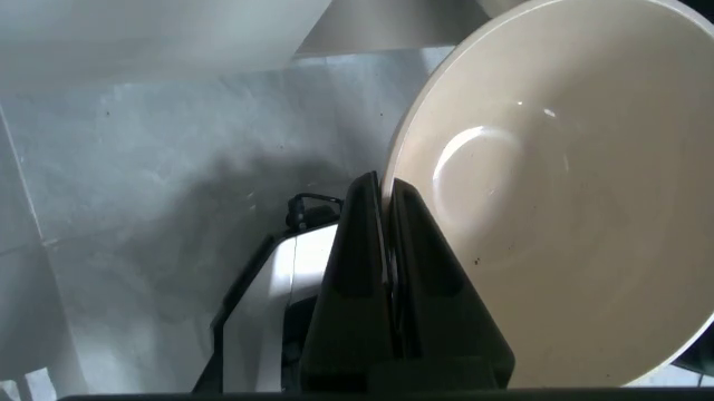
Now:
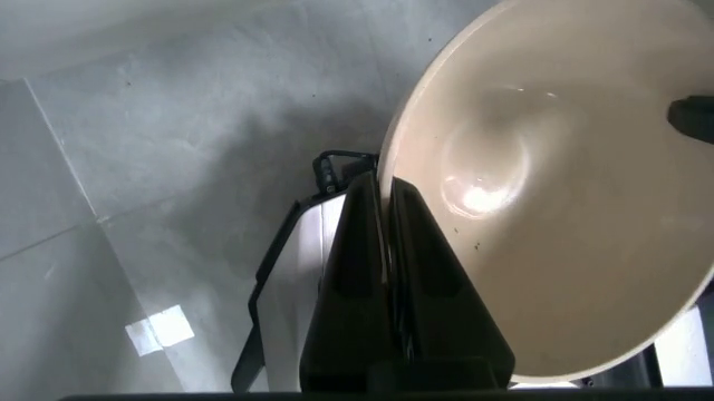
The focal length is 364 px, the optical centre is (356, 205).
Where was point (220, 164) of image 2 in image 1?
[185, 198]
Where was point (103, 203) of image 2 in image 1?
[53, 225]
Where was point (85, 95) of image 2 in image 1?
[59, 118]
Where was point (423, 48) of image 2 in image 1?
[375, 120]
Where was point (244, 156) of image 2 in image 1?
[210, 193]
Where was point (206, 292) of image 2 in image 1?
[149, 326]
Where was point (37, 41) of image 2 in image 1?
[64, 69]
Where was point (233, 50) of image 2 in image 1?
[215, 99]
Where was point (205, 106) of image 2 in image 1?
[180, 143]
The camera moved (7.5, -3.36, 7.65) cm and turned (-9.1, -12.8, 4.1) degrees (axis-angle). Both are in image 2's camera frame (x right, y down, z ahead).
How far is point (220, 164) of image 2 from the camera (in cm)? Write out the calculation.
Same point in image 1: (185, 198)
Lens distortion: small
Without the rotation = (185, 198) rotated by (9.1, 12.8, -4.1) degrees = (273, 151)
Disparity in x = 273 − 220 = 53 px
Pixels from centre = 273 − 356 = -83 px
Depth = (focal length × move right − pixels from centre × move ahead) / disparity = (364 × 7.5 − (-83) × 7.65) / 53 = (2730 − (-634.95)) / 53 = 3364.95 / 53 = 63.5 cm
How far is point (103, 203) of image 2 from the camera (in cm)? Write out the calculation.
Same point in image 1: (53, 225)
Lens distortion: small
Without the rotation = (53, 225) rotated by (9.1, 12.8, -4.1) degrees = (171, 184)
Disparity in x = 171 − 103 = 68 px
Pixels from centre = 171 − 356 = -185 px
Depth = (focal length × move right − pixels from centre × move ahead) / disparity = (364 × 7.5 − (-185) × 7.65) / 68 = (2730 − (-1415.25)) / 68 = 4145.25 / 68 = 61.0 cm
